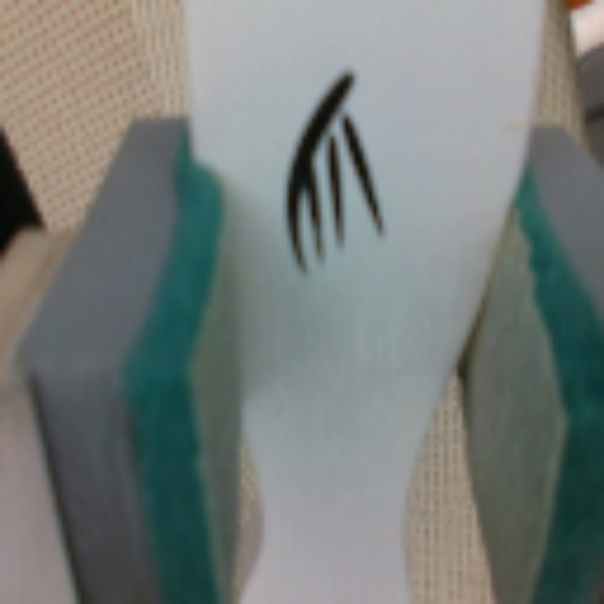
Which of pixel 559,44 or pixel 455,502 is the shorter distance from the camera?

pixel 559,44

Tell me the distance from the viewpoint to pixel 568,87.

5.8 inches

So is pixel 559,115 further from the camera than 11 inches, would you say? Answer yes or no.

no

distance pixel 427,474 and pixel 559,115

3.2 inches

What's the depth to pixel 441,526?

6.9 inches

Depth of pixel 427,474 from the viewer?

6.7 inches

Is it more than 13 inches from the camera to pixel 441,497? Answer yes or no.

no

